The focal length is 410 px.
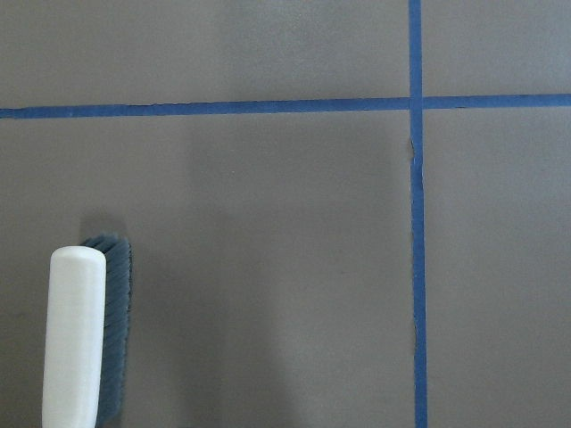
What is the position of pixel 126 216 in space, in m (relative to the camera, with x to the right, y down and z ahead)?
(-0.135, 0.003, 0.348)

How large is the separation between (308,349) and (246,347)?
5.1 centimetres

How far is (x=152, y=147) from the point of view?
0.347 m

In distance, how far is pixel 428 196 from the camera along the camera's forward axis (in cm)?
34.1

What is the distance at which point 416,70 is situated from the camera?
1.119ft

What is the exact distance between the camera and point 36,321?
0.350 m

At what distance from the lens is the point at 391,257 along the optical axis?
341 mm

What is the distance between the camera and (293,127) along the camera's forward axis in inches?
13.54

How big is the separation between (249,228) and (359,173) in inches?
4.03

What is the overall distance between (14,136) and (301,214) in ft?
0.829

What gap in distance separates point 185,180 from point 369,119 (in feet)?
0.533

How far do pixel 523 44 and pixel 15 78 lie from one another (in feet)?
1.402

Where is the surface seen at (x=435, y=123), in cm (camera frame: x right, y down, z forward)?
(12.3, -7.4, 34.1)

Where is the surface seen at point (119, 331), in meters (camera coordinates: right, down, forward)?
(-0.136, 0.096, 0.334)

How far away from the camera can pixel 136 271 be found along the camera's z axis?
1.141ft

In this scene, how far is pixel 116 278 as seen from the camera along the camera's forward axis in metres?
0.326

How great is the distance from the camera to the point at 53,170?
35.0 cm

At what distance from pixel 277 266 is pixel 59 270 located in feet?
0.528
